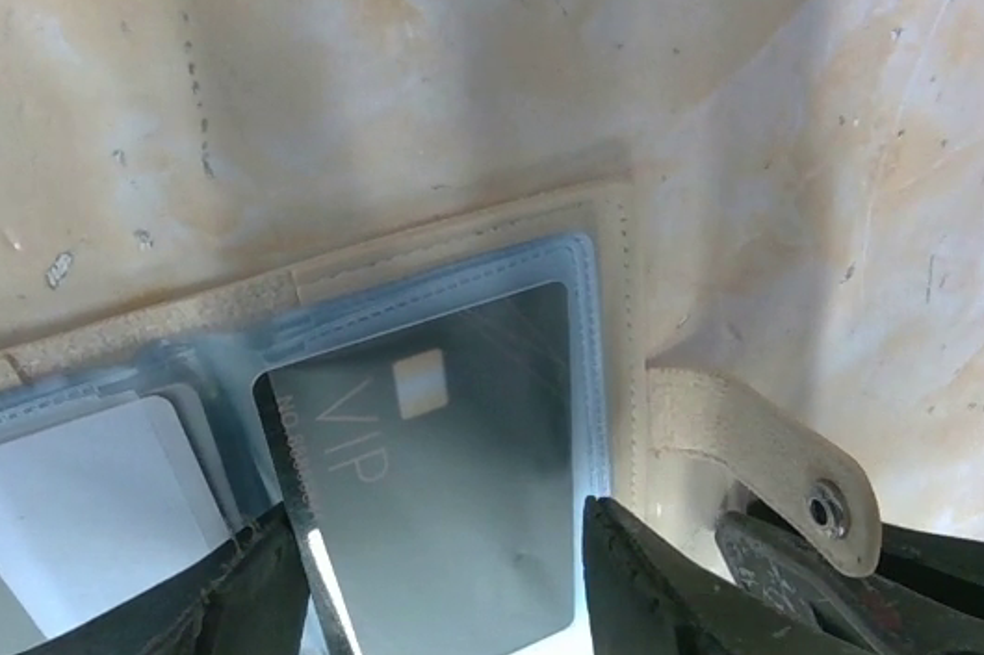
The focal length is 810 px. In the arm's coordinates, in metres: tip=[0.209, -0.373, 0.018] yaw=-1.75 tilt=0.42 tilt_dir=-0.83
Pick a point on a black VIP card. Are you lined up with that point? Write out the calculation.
Black VIP card: pixel (418, 418)
Spot straight below the gripper: (433, 502)
Error right in the image ≈ -0.002 m
Error up in the image ≈ 0.018 m
Image right, in the arm's axes = (cos(yaw), sin(yaw)) = (cos(-1.75), sin(-1.75)) = (-0.178, -0.984)
Image up, in the arm's axes = (-sin(yaw), cos(yaw)) = (0.984, -0.178)
Move = error right × image right + error up × image up = -0.002 × (-0.178, -0.984) + 0.018 × (0.984, -0.178) = (0.018, -0.001) m
Goal = tip + move = (0.209, -0.373) + (0.018, -0.001) = (0.227, -0.374) m
Distance to move = √(0.018² + (-0.001)²) = 0.018 m
Lined up (within 0.02 m)? 0.018 < 0.02, so yes
